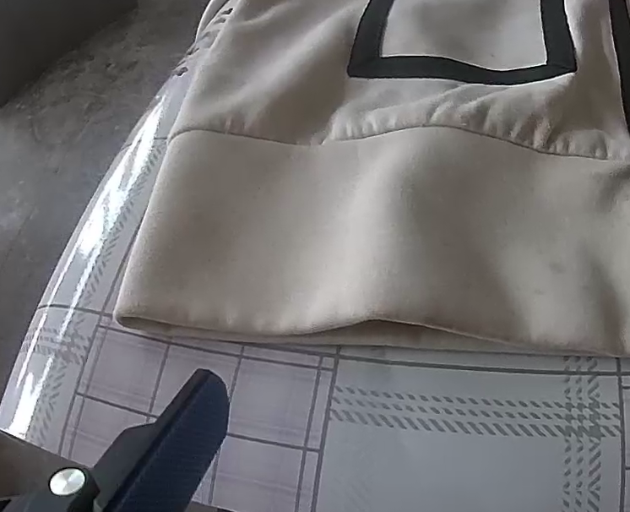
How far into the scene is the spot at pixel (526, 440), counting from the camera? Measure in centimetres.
Around 13.9 cm.
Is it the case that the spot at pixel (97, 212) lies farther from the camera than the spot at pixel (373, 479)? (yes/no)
Yes.
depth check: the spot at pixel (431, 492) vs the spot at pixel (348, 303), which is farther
The spot at pixel (348, 303).
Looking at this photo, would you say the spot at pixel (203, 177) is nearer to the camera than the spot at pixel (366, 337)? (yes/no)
No.
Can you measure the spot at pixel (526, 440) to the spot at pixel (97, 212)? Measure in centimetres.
Around 21.1 cm.
